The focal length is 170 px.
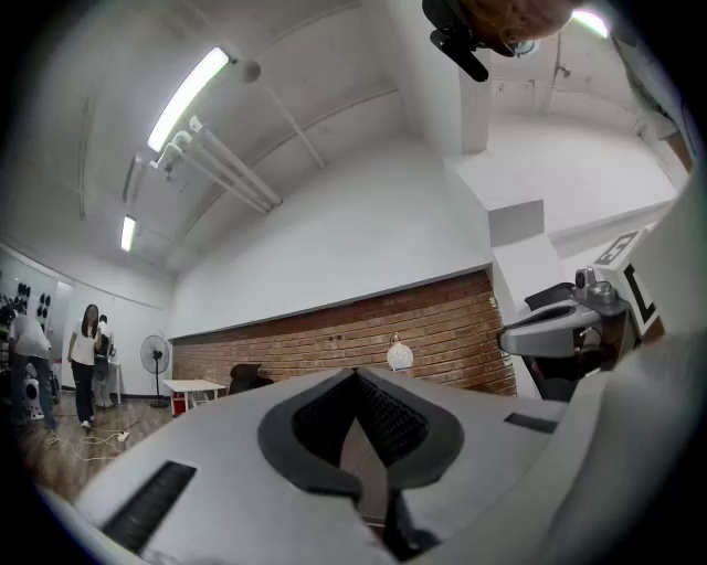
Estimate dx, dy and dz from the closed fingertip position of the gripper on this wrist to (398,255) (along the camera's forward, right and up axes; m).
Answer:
(0.946, 0.274, 0.233)

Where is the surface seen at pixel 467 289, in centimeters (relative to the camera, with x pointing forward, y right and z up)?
(94.4, 72.1, -4.3)

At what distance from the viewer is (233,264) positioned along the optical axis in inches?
73.74

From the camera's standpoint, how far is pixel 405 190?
47.03 inches

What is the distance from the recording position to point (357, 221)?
4.185 feet

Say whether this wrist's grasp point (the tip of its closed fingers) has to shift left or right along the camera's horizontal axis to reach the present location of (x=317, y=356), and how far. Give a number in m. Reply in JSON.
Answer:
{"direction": "left", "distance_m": 0.295}

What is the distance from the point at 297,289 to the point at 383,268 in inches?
27.75

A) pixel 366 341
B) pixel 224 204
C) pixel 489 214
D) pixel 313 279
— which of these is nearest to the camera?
pixel 489 214

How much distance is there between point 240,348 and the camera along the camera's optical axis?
1.574 metres

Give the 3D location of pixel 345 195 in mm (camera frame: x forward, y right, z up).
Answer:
(1429, -90, 807)

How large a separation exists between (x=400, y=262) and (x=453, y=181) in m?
0.684

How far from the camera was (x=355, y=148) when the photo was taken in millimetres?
1639

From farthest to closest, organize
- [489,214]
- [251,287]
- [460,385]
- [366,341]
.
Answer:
[251,287] > [366,341] > [460,385] > [489,214]

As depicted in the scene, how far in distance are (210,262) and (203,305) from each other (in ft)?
2.540

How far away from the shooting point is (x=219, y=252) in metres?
2.213

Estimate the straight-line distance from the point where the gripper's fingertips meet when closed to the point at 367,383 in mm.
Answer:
20

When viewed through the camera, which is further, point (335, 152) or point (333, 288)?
point (335, 152)

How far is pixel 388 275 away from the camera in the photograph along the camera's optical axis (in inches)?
40.89

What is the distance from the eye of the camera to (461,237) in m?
0.925

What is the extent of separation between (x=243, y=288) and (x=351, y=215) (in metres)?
1.377

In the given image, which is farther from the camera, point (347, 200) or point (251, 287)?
point (251, 287)

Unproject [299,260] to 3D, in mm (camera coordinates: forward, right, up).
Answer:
(1387, -475, 190)

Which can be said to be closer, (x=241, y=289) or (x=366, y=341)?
(x=366, y=341)

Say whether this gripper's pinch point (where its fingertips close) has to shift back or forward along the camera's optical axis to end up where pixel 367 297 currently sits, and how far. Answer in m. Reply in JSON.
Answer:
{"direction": "forward", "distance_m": 0.982}

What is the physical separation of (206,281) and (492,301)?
137.34 inches

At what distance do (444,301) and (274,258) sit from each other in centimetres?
152.0

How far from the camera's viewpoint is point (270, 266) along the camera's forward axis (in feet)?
5.024
